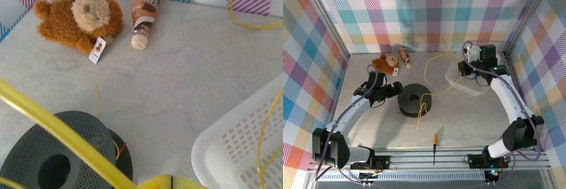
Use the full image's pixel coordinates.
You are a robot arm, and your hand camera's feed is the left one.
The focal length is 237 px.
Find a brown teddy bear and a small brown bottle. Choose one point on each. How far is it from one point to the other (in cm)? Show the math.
Brown teddy bear: at (78, 17), depth ≈ 49.0 cm
Small brown bottle: at (144, 5), depth ≈ 49.7 cm
Difference across the image ≈ 14.0 cm
Depth difference = 49.7 - 49.0 = 0.7 cm
Straight-line distance = √(difference across the image² + depth difference²) = √(14.0² + 0.7²) = 14.0 cm
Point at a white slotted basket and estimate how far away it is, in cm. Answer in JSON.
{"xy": [244, 141], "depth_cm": 31.1}
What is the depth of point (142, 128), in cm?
41.9
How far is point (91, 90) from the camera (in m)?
0.49
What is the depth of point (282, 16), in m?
0.45
